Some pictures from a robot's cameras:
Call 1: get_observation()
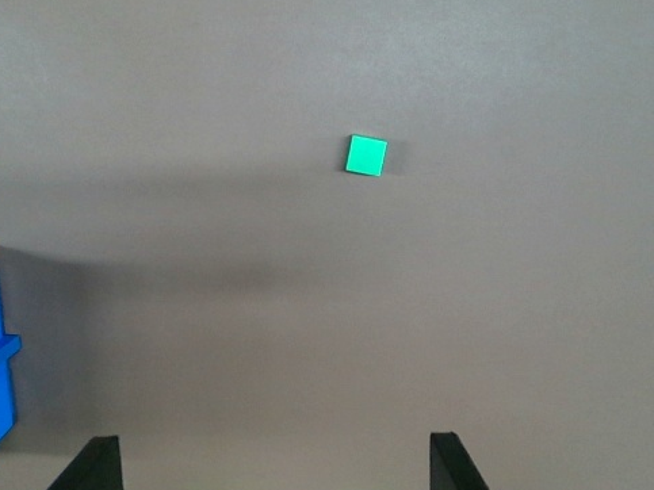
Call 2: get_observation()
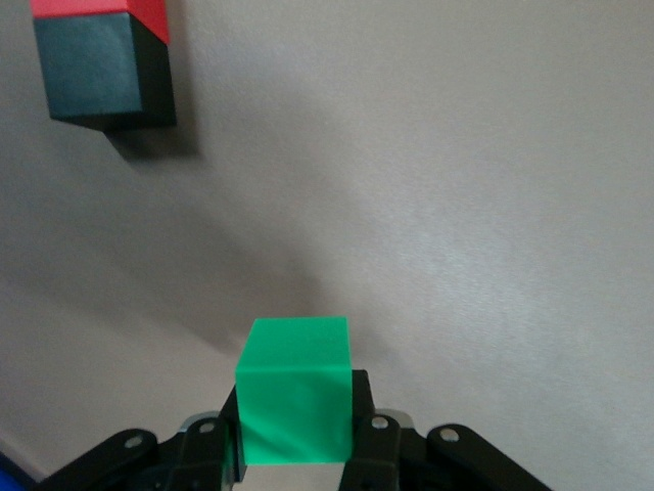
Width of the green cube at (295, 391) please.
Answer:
Around 3.5 cm
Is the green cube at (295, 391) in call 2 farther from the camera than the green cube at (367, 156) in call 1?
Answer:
No
